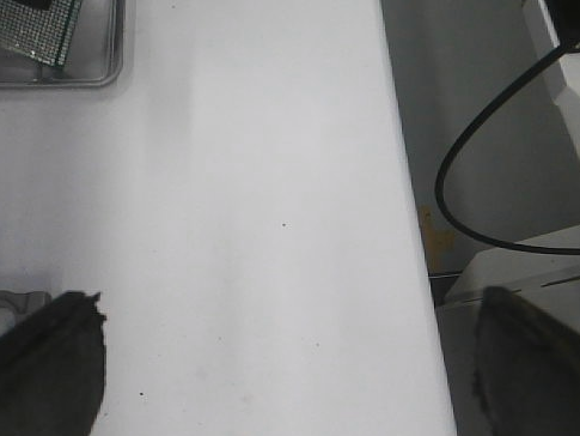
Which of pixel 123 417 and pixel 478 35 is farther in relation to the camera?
pixel 478 35

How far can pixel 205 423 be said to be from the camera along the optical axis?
1.019 feet

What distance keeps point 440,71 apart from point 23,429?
4.134ft

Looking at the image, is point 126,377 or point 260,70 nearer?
point 126,377

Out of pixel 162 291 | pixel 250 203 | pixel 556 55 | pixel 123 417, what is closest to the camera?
pixel 123 417

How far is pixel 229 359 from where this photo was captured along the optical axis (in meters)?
0.32

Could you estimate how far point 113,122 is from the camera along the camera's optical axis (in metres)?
0.37

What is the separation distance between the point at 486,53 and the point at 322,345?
1104mm

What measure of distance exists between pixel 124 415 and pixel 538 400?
0.865 ft

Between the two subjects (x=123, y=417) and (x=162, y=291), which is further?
(x=162, y=291)

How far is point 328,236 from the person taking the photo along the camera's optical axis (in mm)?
351

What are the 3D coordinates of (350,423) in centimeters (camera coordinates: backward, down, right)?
(-31.6, 10.8, 3.2)

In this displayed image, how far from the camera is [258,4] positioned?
1.338ft

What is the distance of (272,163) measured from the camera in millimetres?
365

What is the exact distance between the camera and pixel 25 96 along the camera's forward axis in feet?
1.21

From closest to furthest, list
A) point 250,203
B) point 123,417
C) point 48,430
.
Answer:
point 48,430, point 123,417, point 250,203

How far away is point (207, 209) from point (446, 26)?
1.09 meters

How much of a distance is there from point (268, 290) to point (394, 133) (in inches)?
5.15

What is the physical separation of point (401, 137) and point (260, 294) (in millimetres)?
136

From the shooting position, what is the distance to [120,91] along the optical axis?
375 mm

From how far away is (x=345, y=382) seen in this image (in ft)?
1.06

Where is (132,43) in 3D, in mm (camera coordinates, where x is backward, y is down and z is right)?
(-388, -116, -106)

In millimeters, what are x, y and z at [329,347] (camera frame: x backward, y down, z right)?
(-328, 72, 22)
